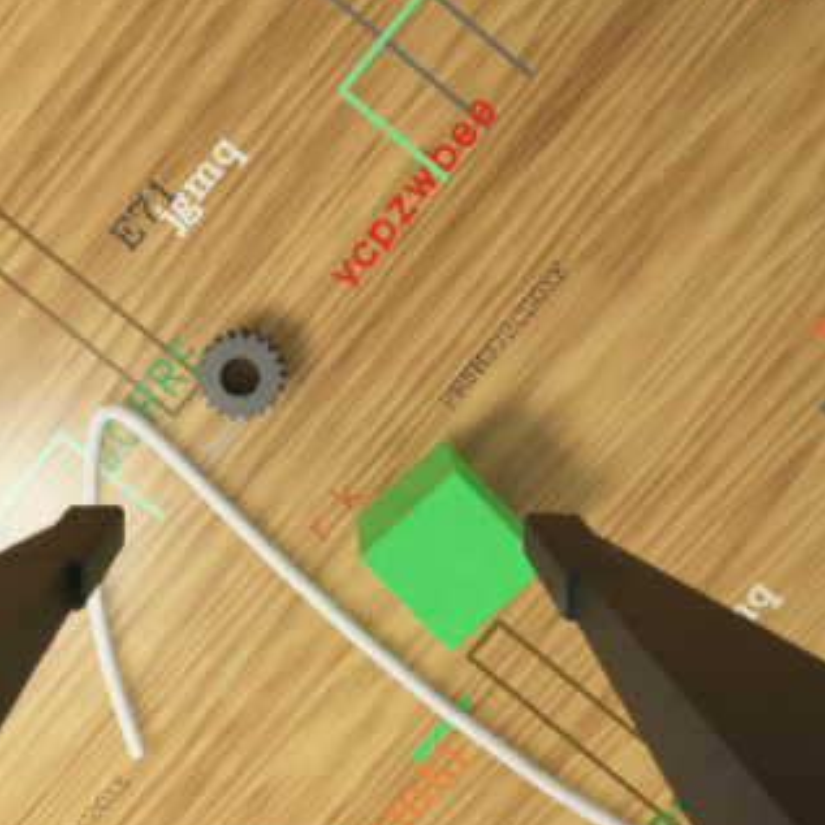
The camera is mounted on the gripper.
Prompt: is it lined up with the gear within 0.9 inches or not
Yes or no?
Response: no

Prompt: is it lined up with the surface at (x=435, y=16) within 2 inches or not
Yes or no?
Response: no

Prompt: What lateral correction lines the TCP up with the surface at (x=84, y=802)? No need to be exact.
Response: left by 4 inches

Prompt: What's the planar correction from the current tool axis to the block at (x=443, y=545)? No need to be exact.
Response: right by 2 inches and down by 2 inches

Prompt: Estimate depth: the gear. No need to be exact.
Response: 13 inches

Prompt: Identify whether the end effector should move up or down in the wrist image to point at the surface at (x=84, y=802).
Response: down

